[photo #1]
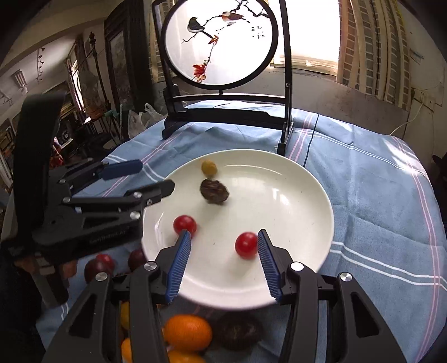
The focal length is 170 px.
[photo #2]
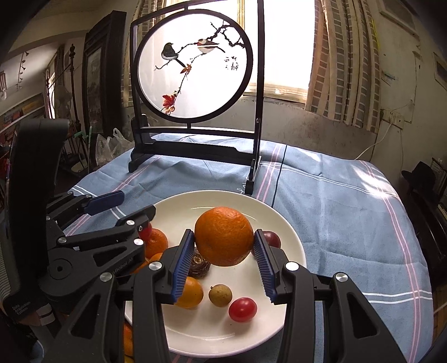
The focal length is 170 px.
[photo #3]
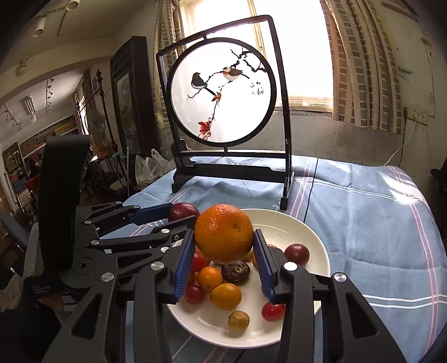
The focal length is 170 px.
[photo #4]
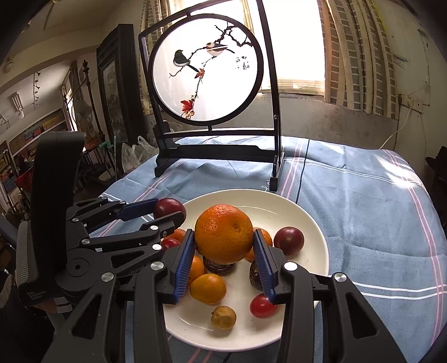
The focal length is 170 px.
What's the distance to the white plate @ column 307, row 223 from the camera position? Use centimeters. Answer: 22.6
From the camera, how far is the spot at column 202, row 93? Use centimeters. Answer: 36.5
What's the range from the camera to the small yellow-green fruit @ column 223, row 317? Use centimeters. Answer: 14.0
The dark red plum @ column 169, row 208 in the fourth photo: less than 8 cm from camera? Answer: No.
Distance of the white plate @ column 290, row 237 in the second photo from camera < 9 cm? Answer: No.
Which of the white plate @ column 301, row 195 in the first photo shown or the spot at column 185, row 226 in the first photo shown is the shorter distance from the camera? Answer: spot at column 185, row 226 in the first photo shown
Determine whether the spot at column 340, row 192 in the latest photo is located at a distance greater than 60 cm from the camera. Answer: No.
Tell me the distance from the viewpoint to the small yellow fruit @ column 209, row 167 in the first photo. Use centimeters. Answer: 28.5
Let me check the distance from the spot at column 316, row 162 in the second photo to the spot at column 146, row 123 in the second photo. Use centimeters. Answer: 53.8
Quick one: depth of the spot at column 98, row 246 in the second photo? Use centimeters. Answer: 9.4
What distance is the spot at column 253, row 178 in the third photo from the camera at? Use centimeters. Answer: 45.8
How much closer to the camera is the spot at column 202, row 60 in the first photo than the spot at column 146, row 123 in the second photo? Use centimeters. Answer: 13.0
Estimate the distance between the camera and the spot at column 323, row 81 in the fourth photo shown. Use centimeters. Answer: 72.1
